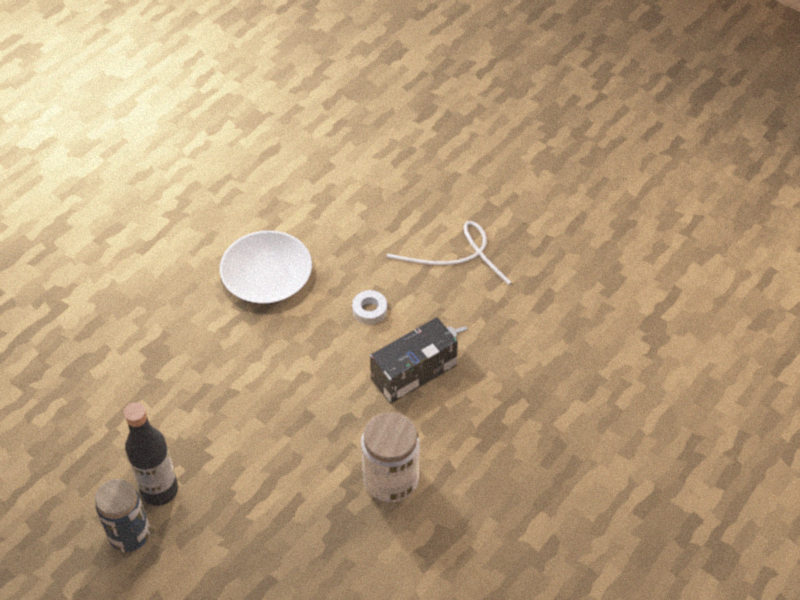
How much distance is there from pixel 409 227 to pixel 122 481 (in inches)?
28.94

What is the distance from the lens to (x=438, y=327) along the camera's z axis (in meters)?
2.09

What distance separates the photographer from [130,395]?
6.885 feet

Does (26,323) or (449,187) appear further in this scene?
(449,187)

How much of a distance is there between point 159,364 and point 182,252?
0.792 feet

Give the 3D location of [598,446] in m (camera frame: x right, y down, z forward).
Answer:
(0.318, 0.235, 2.040)

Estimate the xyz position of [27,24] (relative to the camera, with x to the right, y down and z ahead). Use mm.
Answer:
(-774, -572, 2642)

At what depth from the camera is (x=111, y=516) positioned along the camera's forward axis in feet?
6.03

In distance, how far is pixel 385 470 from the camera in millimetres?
1895

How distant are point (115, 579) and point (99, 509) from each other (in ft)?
0.44

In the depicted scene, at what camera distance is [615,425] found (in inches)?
81.24

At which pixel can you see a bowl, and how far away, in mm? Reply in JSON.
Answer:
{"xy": [265, 266], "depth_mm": 2255}

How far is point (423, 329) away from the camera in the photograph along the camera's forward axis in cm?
208.6

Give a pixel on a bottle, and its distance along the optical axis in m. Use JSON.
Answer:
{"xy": [149, 458], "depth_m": 1.865}

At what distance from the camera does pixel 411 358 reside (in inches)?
80.78

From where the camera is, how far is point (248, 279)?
2.24 m

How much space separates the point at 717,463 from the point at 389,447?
54.0 centimetres

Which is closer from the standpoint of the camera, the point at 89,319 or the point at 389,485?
the point at 389,485

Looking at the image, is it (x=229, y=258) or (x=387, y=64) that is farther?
(x=387, y=64)
